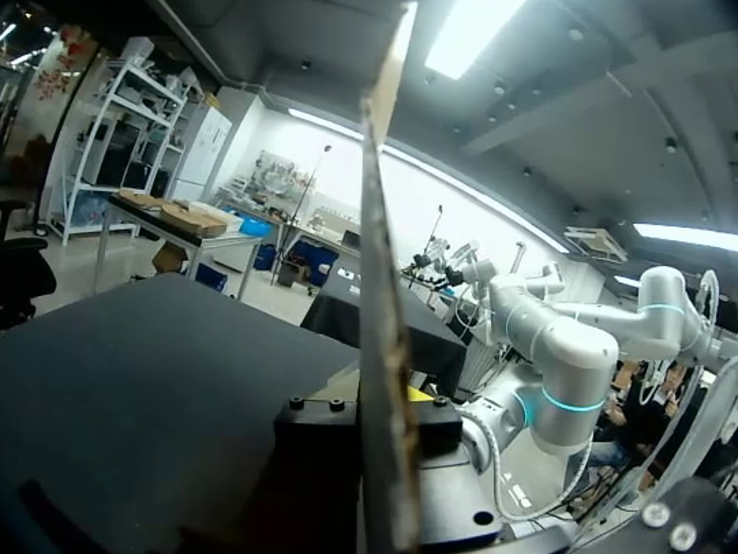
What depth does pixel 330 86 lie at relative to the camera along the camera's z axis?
3750 millimetres

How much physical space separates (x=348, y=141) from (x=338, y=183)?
77.3 centimetres

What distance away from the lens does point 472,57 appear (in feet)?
4.923

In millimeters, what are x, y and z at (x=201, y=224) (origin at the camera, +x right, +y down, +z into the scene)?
(-792, -245, 1175)

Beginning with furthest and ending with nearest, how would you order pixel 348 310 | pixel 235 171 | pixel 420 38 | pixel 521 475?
pixel 235 171 > pixel 420 38 > pixel 521 475 > pixel 348 310

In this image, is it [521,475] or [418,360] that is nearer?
[418,360]

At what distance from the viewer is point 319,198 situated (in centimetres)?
457.7

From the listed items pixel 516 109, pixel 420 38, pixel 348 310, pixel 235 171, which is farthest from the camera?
pixel 235 171

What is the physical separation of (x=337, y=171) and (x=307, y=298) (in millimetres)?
2234

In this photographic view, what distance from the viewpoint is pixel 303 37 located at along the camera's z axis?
2723 mm

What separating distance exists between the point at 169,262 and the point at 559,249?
20.191ft

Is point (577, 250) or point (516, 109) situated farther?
point (577, 250)

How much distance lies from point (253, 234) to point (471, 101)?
10.490ft

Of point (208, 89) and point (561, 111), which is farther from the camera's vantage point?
point (208, 89)

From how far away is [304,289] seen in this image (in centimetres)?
399.1

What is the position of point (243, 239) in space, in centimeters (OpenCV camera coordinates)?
(-78.1, -23.2, 165.9)

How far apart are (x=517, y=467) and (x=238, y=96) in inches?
218.09

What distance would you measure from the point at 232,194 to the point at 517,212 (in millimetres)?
4734

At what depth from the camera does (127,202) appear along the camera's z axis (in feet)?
3.557

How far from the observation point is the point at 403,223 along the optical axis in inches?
187.27

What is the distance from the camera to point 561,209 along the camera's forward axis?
4529 mm

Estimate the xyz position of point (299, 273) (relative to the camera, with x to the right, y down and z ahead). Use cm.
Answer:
(-94.9, -4.5, 384.8)

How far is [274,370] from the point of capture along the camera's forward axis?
1.603 feet
